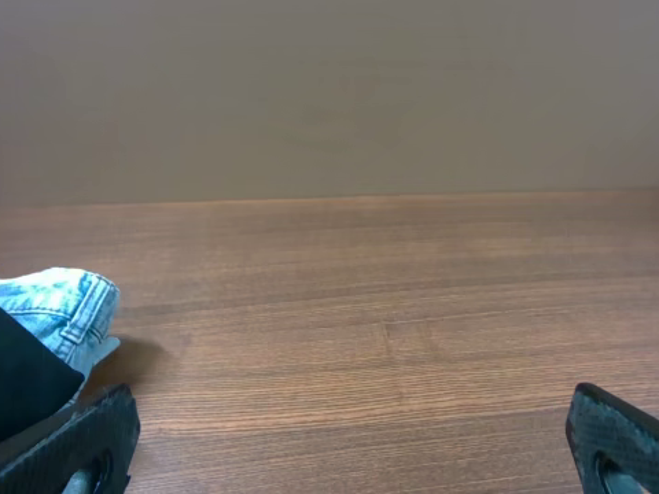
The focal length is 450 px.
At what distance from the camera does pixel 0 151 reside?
57.4cm

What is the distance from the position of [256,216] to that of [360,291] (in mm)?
207

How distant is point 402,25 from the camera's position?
1.687 feet

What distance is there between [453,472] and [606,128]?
54.5 cm

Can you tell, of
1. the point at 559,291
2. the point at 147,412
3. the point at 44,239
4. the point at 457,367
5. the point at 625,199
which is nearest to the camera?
the point at 147,412

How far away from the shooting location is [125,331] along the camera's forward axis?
384 millimetres

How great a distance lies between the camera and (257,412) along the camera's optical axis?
1.007 feet

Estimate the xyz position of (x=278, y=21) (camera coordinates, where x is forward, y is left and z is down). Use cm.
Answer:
(50.7, 5.8, -25.6)

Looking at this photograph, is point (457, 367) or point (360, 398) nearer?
point (360, 398)

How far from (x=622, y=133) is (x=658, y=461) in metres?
0.68

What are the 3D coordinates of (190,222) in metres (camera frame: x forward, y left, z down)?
(0.560, 0.171, -0.030)

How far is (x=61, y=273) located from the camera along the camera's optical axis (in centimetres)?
32.2

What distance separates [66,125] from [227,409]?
1.434ft

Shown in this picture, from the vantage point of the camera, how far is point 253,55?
0.53 m

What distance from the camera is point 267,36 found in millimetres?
515

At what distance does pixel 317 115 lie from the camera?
0.56 m

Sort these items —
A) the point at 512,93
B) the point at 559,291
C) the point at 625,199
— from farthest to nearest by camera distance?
the point at 625,199
the point at 512,93
the point at 559,291

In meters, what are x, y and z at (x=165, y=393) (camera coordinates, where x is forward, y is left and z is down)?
(0.324, 0.117, 0.105)

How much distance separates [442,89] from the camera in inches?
21.84

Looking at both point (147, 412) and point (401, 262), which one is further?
point (401, 262)

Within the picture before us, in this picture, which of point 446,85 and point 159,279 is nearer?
point 159,279

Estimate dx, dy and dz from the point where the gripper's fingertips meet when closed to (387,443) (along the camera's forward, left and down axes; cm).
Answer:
(18.7, -3.3, 9.2)

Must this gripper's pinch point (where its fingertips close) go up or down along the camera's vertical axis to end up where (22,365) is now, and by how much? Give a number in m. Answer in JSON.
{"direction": "down", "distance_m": 0.029}

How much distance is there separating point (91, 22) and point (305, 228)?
32.6 centimetres

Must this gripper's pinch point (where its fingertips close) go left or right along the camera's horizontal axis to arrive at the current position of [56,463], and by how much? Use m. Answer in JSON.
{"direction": "left", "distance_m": 0.048}

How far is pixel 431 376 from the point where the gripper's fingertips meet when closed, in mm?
255

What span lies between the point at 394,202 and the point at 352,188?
0.06 m
